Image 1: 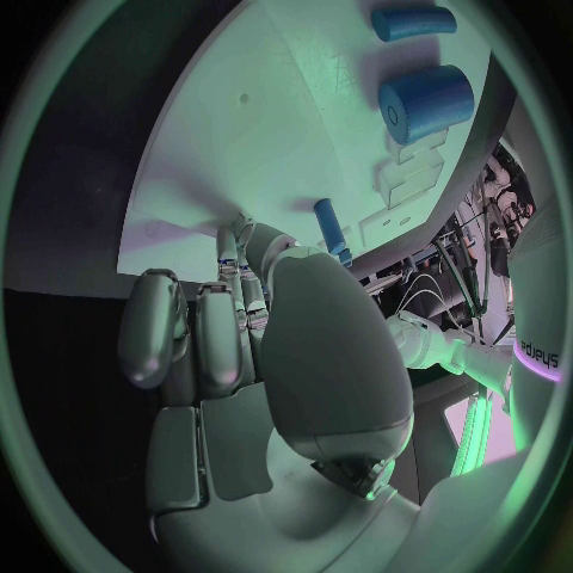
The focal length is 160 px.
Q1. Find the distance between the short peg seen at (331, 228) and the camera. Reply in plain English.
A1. The range from the camera to the short peg seen at (331, 228) is 125 mm.

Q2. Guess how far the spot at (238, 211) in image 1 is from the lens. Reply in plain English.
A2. The spot at (238, 211) in image 1 has a depth from the camera of 123 mm.

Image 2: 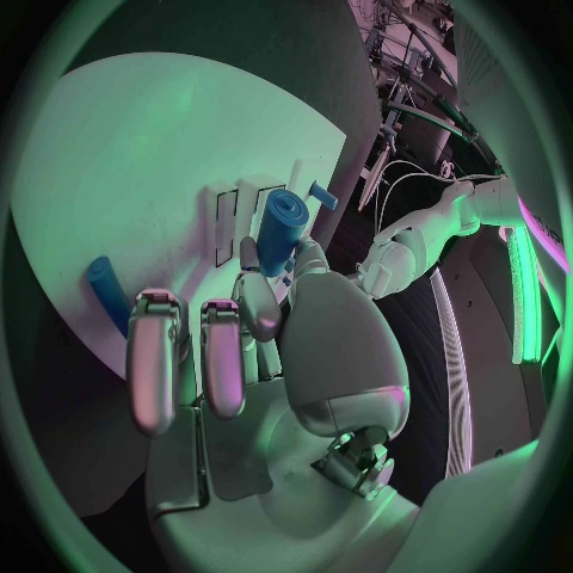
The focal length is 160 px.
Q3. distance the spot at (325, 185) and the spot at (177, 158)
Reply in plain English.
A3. The distance from the spot at (325, 185) to the spot at (177, 158) is 264 mm.

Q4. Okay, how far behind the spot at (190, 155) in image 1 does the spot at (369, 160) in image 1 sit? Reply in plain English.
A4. Subtracting the depth of the spot at (190, 155) in image 1 from that of the spot at (369, 160) in image 1 gives 42 mm.

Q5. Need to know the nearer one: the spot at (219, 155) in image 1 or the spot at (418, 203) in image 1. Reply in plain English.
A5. From the camera's viewpoint, the closer of the spot at (219, 155) in image 1 and the spot at (418, 203) in image 1 is the spot at (219, 155) in image 1.

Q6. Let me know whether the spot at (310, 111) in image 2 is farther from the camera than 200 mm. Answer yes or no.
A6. no

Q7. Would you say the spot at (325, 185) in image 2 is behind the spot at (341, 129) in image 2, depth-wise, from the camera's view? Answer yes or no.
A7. yes

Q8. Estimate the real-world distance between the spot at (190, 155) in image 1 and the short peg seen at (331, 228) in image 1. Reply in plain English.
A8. Between the spot at (190, 155) in image 1 and the short peg seen at (331, 228) in image 1, the distance is 109 mm.

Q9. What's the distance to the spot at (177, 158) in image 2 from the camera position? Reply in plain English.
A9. The spot at (177, 158) in image 2 is at a depth of 67 mm.

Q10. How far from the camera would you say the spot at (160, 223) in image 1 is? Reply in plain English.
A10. The depth of the spot at (160, 223) in image 1 is 107 mm.

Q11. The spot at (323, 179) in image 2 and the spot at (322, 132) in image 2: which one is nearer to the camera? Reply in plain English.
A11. The spot at (323, 179) in image 2 and the spot at (322, 132) in image 2 differ in depth, and the closer of them is the spot at (322, 132) in image 2.

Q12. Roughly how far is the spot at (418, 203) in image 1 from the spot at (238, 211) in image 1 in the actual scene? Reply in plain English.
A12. The Euclidean distance from the spot at (418, 203) in image 1 to the spot at (238, 211) in image 1 measures 261 mm.

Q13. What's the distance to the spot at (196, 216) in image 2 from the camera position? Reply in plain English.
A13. The spot at (196, 216) in image 2 lies at roughly 100 mm from the camera.

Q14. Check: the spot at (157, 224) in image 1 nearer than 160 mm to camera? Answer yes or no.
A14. yes

